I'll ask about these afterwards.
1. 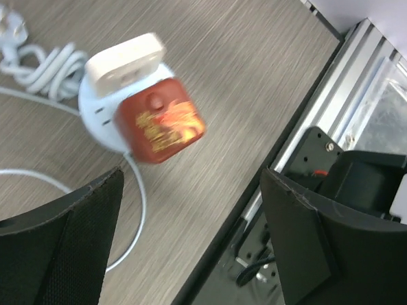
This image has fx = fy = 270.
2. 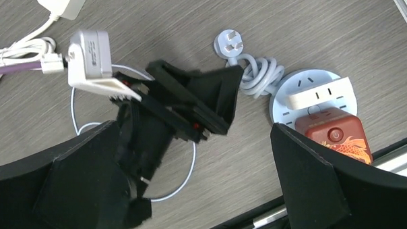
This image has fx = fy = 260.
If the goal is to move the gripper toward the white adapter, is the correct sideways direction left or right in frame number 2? Right
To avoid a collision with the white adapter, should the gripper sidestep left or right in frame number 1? Right
